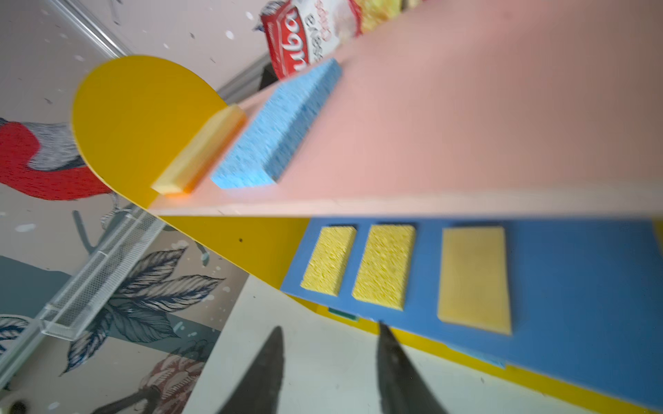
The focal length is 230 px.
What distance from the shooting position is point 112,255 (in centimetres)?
53.3

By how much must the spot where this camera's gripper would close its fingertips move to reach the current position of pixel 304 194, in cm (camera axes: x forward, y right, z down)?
(3.3, -1.4, -5.6)

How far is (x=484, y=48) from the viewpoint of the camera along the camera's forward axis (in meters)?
0.115

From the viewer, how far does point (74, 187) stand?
0.534 metres

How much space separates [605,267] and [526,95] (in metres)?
0.276

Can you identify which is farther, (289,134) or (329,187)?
(289,134)

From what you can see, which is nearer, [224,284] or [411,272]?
[411,272]

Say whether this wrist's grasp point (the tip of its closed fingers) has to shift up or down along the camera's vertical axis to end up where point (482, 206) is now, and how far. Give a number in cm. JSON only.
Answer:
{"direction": "up", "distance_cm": 5.0}

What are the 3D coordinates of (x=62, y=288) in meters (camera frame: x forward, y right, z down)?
(0.489, -0.561, 0.164)

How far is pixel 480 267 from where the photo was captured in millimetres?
279

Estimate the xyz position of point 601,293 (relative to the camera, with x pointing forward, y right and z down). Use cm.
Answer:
(22.8, 26.7, 8.2)

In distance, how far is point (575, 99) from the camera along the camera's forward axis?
0.243 feet

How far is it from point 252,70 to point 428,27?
0.429m

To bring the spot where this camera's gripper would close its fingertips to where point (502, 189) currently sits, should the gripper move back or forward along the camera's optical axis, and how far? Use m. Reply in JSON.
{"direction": "back", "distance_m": 0.024}

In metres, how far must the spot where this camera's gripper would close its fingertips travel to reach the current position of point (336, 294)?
0.306

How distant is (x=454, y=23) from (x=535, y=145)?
0.379 feet

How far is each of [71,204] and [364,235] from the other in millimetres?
664

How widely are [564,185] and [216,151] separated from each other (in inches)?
10.88

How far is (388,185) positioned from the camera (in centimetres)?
9.7

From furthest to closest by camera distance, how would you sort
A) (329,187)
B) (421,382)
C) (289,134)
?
(289,134), (329,187), (421,382)

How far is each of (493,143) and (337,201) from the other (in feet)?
0.211

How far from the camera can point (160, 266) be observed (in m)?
0.652

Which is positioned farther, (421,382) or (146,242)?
(146,242)

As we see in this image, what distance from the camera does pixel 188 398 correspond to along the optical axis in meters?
0.686

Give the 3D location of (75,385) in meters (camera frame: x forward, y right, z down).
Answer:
(0.518, -0.565, 0.377)

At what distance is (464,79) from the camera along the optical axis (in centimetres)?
11.0

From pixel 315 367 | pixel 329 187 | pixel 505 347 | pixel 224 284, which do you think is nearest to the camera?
pixel 329 187
